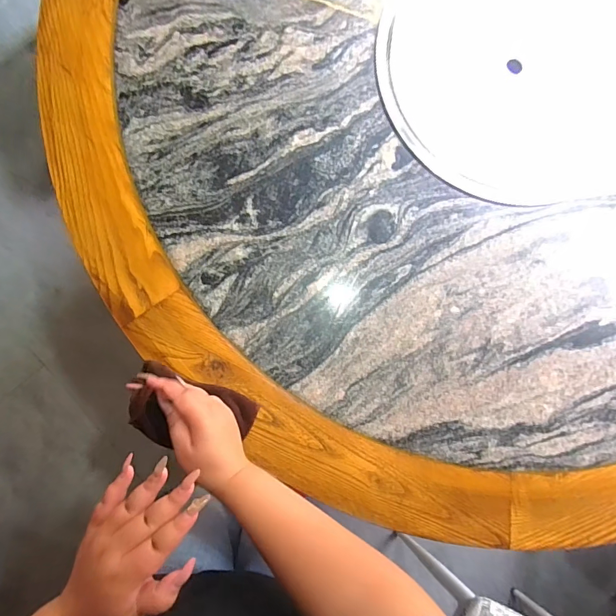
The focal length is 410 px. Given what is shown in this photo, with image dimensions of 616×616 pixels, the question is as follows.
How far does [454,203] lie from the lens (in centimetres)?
58.4

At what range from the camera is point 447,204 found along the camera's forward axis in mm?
582

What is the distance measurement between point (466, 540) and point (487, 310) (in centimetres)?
29.7

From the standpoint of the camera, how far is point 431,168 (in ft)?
1.96

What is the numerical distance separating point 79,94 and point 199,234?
0.24 meters

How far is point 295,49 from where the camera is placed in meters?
0.58

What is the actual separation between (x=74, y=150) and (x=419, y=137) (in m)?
0.46

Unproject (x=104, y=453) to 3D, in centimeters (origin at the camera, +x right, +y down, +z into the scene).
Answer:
(-62.3, 44.4, 114.8)

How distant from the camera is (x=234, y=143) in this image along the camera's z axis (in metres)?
0.55

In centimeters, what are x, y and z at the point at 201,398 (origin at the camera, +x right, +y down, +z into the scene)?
(-11.4, 9.6, 41.3)

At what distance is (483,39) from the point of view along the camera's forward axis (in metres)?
0.63

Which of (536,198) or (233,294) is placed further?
(536,198)

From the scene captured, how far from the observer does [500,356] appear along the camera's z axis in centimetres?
56.5

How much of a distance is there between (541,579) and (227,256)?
152.9cm

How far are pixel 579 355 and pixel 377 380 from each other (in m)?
0.28

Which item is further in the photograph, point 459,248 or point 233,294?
point 459,248

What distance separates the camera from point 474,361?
21.92 inches

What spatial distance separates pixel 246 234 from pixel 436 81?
0.34 meters

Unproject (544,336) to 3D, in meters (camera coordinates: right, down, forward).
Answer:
(0.309, 0.041, 0.579)

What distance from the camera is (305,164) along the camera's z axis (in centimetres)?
55.8
